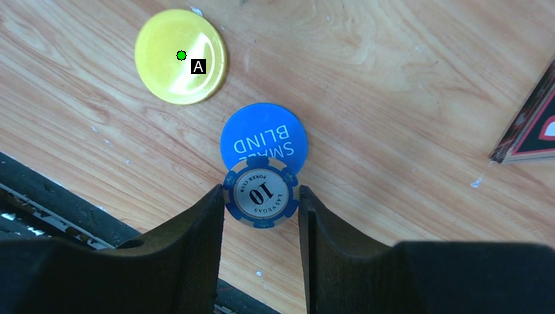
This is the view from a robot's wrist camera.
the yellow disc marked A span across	5.0 cm
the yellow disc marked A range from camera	15.1 cm
